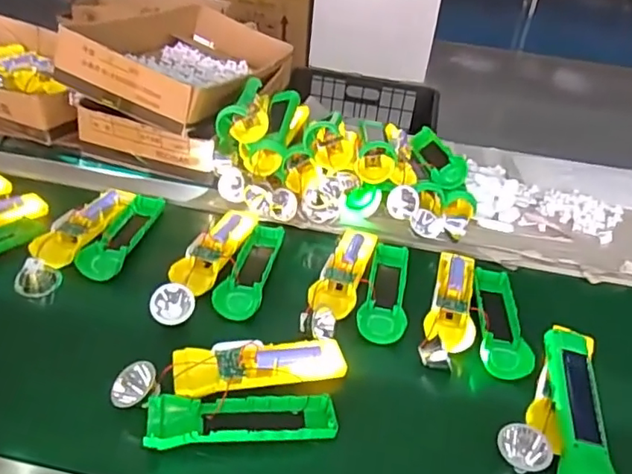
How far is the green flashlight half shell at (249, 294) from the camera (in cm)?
68.7
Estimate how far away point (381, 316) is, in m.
0.65
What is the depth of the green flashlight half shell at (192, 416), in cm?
50.3
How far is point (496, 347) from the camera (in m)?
0.63
